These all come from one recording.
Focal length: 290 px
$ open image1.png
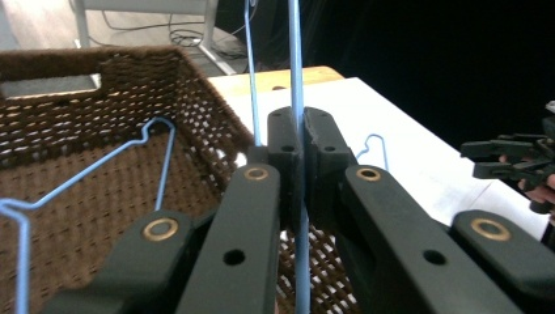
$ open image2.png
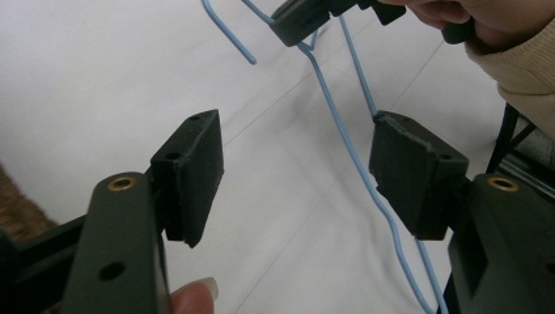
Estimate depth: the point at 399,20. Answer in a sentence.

It's 1.3 ft away.

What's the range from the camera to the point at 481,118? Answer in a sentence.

The point at 481,118 sits about 1.0 ft away.

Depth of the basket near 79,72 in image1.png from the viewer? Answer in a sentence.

Its depth is about 0.9 ft.

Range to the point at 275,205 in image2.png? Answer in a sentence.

It's roughly 0.7 ft from the lens.

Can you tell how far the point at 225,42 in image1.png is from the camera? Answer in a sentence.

It's about 7.4 ft away.

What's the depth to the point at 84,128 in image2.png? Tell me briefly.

0.8 ft.

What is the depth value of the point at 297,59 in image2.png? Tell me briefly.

1.1 ft or so.

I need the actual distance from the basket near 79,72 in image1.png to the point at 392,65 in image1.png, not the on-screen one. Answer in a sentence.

It comes to 4.3 ft.

